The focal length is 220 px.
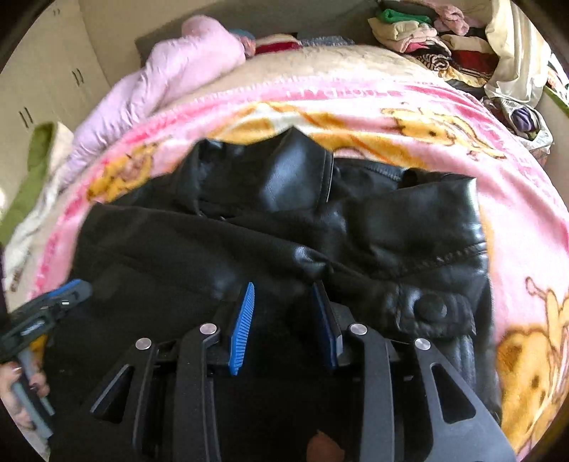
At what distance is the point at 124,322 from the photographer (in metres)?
0.119

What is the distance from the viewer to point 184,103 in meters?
0.583

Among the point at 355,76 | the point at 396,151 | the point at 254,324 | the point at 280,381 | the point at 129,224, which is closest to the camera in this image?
the point at 280,381

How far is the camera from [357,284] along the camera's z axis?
3.99 inches

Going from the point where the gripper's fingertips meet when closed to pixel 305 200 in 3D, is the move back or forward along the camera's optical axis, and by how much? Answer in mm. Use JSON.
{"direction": "forward", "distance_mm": 41}

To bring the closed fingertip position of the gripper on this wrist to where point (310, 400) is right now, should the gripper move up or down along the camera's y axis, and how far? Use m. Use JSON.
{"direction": "down", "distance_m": 0.037}

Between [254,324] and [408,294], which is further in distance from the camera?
[254,324]

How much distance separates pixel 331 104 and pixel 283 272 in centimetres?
32.7

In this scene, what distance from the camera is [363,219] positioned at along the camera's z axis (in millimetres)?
131

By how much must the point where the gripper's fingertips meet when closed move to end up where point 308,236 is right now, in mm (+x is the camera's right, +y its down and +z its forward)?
(14, -35, 4)

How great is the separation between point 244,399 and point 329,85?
529 millimetres

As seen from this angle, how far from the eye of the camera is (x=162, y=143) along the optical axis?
13.58 inches

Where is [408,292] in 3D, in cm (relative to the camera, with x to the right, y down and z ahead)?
(6.0, 2.8, 9.0)

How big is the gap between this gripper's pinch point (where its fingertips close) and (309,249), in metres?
0.031

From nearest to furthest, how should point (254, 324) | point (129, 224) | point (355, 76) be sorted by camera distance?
point (254, 324)
point (129, 224)
point (355, 76)

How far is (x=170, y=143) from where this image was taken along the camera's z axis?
1.098ft

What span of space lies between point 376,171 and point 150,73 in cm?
83.7

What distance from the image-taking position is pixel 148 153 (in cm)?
33.3

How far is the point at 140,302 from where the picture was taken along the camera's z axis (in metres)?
0.128

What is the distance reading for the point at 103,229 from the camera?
0.555ft

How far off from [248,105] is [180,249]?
33.9 cm

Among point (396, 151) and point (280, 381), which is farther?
point (396, 151)

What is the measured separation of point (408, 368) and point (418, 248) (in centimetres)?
7.9

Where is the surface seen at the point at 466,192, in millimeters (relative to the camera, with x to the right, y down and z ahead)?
(138, -31, 120)

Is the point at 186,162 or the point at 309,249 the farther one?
the point at 186,162

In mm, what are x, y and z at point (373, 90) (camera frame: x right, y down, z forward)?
(194, -308, 365)

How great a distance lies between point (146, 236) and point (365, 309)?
6.48 inches
